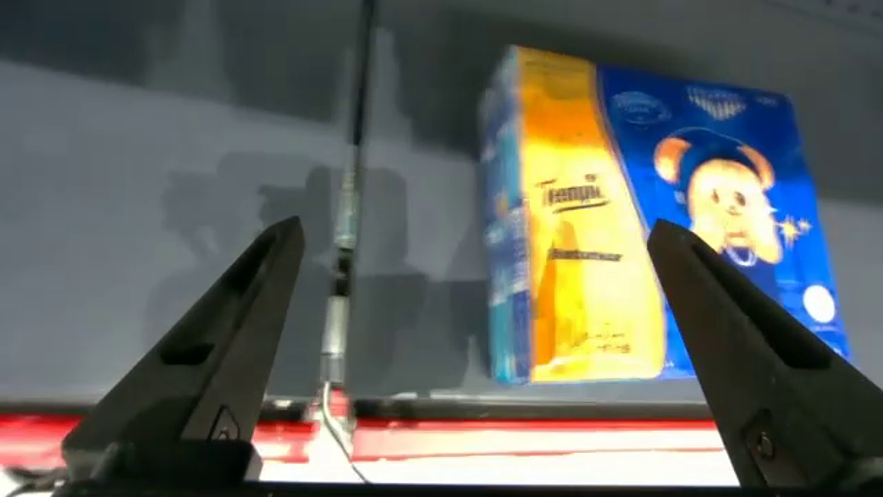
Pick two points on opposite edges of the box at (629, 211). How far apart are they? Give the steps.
Actual size: about 16.1 cm
Edge pixels: (483, 220), (815, 200)
Size in the image = sqrt((815 - 483)^2 + (220 - 200)^2) = 333 px
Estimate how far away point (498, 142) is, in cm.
21.0
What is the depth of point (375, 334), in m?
0.203
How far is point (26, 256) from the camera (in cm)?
17.5
